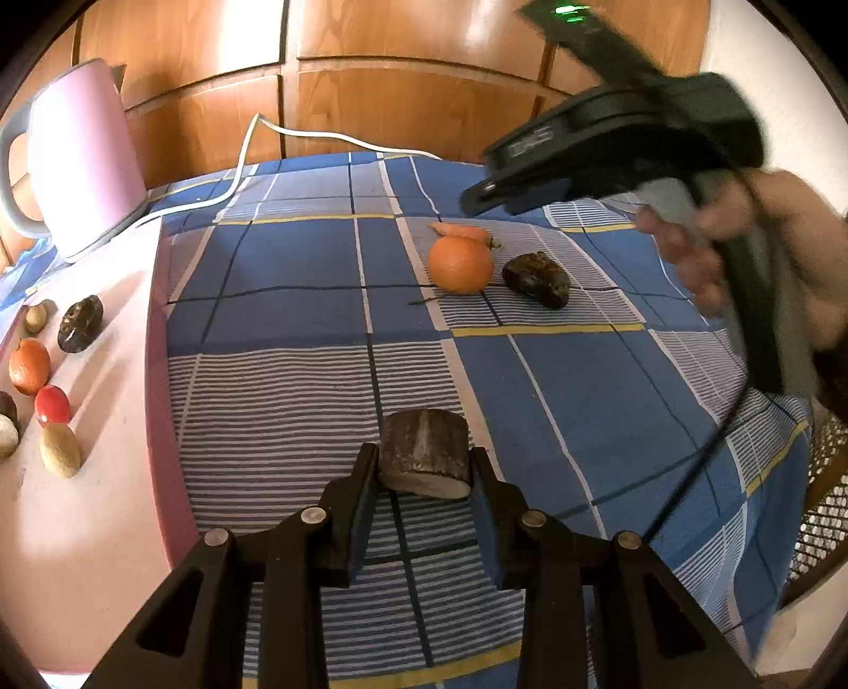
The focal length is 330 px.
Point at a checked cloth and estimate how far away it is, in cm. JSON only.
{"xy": [297, 382], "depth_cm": 14.2}
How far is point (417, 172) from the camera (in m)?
0.34
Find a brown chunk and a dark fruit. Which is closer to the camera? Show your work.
Brown chunk: pixel (425, 460), depth ≈ 9.5 cm
Dark fruit: pixel (536, 279), depth ≈ 19.3 cm
Compare the depths: 9.5 < 19.3
Closer: brown chunk
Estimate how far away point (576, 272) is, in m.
0.25
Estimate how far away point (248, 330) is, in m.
0.16
